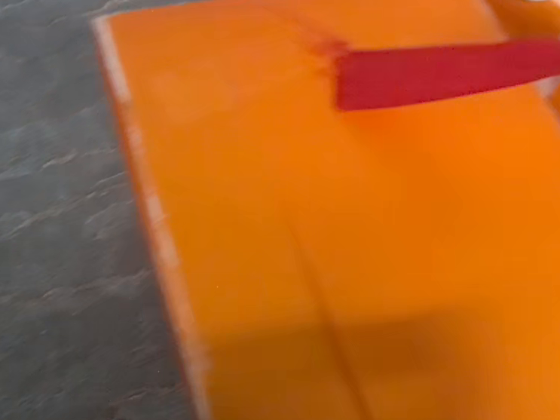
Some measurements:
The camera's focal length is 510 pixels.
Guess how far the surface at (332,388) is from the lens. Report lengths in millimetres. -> 128 mm
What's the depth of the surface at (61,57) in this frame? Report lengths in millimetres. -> 277 mm
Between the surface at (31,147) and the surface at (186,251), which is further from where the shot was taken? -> The surface at (31,147)
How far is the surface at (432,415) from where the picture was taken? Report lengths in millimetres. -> 128 mm
